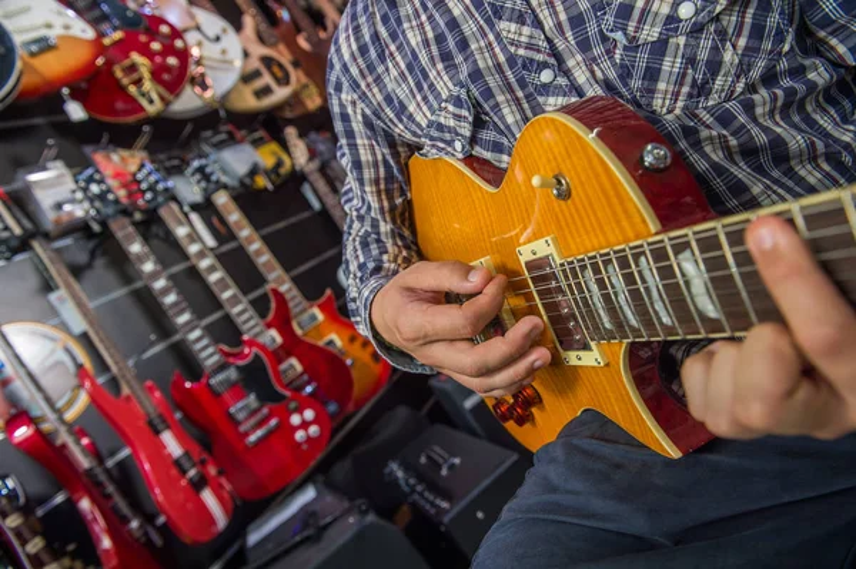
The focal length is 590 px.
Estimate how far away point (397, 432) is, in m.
1.58
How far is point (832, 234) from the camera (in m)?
0.34
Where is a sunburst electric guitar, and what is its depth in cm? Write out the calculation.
Position in the image: (611, 264)
Edge pixels: (414, 191), (851, 298)
Span in the image = √((851 − 414)² + (298 − 191)²) = 450 px
Physical span ≈ 38.2 cm
Depth = focal length × physical span / span in the image = 590 × 38.2 / 450 = 50.1 cm
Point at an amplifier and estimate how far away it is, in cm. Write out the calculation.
Position in the image: (457, 482)
Edge pixels: (388, 461), (507, 501)
Span in the image = √((507 − 388)² + (501 − 461)²) = 126 px
Physical span ≈ 26.8 cm
Depth = focal length × physical span / span in the image = 590 × 26.8 / 126 = 125.5 cm
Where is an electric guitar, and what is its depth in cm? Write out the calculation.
Position in the image: (221, 385)
Edge pixels: (99, 174), (287, 482)
Span in the image = √((287 − 99)² + (482 − 174)²) = 361 px
Physical span ≈ 85.0 cm
Depth = focal length × physical span / span in the image = 590 × 85.0 / 361 = 138.9 cm
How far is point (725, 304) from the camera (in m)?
0.39
